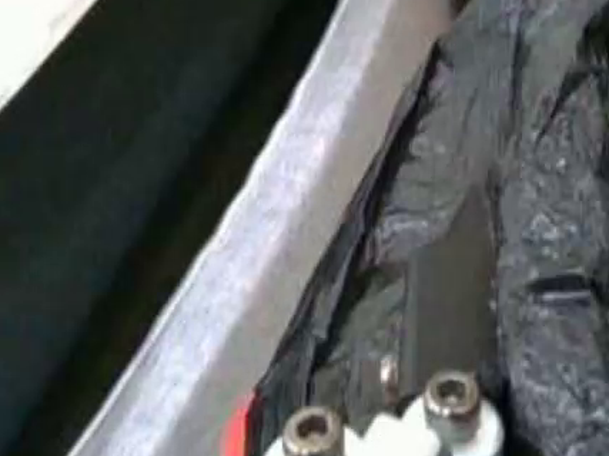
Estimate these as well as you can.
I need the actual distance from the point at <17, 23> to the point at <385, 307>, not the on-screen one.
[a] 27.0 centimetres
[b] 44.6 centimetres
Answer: a
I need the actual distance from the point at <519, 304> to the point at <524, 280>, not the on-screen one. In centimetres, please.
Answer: 0.3 centimetres
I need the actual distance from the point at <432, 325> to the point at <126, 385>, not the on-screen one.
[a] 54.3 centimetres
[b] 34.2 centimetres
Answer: b
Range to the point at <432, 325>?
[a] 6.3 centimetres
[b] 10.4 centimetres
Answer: b
